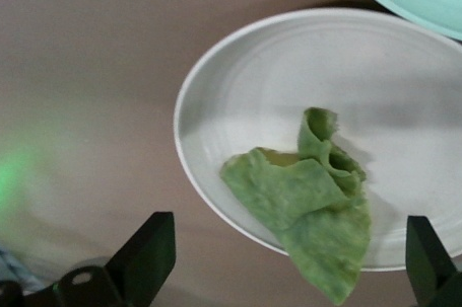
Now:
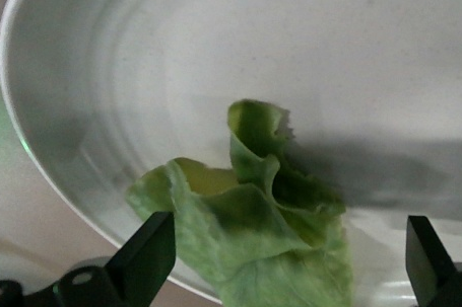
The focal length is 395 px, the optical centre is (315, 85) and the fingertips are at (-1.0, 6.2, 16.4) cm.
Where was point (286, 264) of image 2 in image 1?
[328, 215]
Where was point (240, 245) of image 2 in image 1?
[301, 200]
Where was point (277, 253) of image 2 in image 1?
[324, 206]
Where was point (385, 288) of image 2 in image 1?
[389, 233]
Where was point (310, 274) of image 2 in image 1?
[344, 220]
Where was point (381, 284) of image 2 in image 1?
[387, 230]
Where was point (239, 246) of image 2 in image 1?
[301, 201]
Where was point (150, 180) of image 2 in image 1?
[238, 162]
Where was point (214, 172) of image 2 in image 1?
[284, 155]
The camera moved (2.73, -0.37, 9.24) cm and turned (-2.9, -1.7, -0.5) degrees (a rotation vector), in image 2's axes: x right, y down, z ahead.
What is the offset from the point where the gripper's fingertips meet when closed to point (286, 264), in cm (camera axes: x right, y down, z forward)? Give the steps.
Same point in image 1: (328, 215)
Lens distortion: small
With the camera's turn undone = (328, 215) rotated by (2.9, 1.7, 0.5) degrees = (338, 194)
Disparity in y = 194 - 264 = -70 px
Pixels from centre = 194 - 85 = 109 px
Depth = (focal length × move down - pixels from centre × move ahead) / disparity = (395 × (-0.37) - 109 × 9.24) / (-70) = (-146.15 - 1007.16) / (-70) = -1153.31 / (-70) = 16.5 cm
Right of the camera = (x - centre x) × depth / focal length = (286 - 315) × 16.5 / 395 = -1.2 cm
Down from the camera = (y - centre y) × depth / focal length = (264 - 85) × 16.5 / 395 = 7.5 cm
From the fingertips = (right, down, depth) - fingertips = (-1.2, 7.5, 16.5) - (-1.0, 6.2, 16.4) = (-0.2, 1.3, 0.1) cm
Between the fingers? maybe
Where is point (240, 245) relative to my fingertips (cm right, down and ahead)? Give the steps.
Same point in image 1: (301, 200)
Lens distortion: small
With the camera's turn undone = (301, 200) rotated by (2.9, 1.7, 0.5) degrees = (312, 178)
Disparity in x = 312 - 240 = 72 px
Pixels from centre = 312 - 315 = -3 px
Depth = (focal length × move right - pixels from centre × move ahead) / disparity = (395 × 2.73 - (-3) × 9.24) / 72 = (1078.35 - (-27.72)) / 72 = 1106.07 / 72 = 15.4 cm
Right of the camera = (x - centre x) × depth / focal length = (240 - 315) × 15.4 / 395 = -2.9 cm
Down from the camera = (y - centre y) × depth / focal length = (245 - 85) × 15.4 / 395 = 6.2 cm
From the fingertips = (right, down, depth) - fingertips = (-2.9, 6.2, 15.4) - (-1.0, 6.2, 16.4) = (-1.9, 0.0, -1.0) cm
Between the fingers? yes
